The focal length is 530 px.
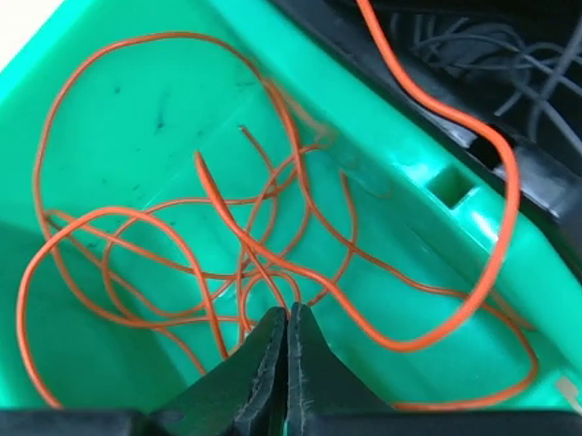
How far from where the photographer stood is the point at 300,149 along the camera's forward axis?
0.205 metres

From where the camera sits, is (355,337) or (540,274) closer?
(540,274)

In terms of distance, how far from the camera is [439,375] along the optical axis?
170 millimetres

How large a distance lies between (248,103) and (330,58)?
0.315 feet

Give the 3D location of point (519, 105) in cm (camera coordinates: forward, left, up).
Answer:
(18.4, -8.1, 4.0)

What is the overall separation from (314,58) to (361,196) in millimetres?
69

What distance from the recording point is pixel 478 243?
11.3 centimetres

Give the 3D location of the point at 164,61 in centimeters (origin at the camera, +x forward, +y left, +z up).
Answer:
(19.7, 4.6, 5.7)

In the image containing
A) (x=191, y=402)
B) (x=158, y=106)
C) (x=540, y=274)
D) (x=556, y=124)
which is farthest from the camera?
(x=158, y=106)

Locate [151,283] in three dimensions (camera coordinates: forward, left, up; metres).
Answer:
(0.221, 0.059, -0.028)

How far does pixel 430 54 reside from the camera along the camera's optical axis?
0.201 m

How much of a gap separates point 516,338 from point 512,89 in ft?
0.289

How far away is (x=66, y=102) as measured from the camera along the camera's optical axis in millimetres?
185

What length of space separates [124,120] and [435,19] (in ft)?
0.411

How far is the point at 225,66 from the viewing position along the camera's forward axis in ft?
0.702

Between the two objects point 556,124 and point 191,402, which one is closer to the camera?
point 191,402

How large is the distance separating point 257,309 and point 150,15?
110mm

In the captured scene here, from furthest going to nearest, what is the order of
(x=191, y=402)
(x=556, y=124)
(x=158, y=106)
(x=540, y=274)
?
1. (x=158, y=106)
2. (x=556, y=124)
3. (x=540, y=274)
4. (x=191, y=402)

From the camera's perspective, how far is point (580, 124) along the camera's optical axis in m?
0.175

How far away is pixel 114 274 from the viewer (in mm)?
223

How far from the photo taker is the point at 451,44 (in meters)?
0.200

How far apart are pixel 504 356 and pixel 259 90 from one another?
0.143 m

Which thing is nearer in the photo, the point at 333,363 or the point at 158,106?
the point at 333,363
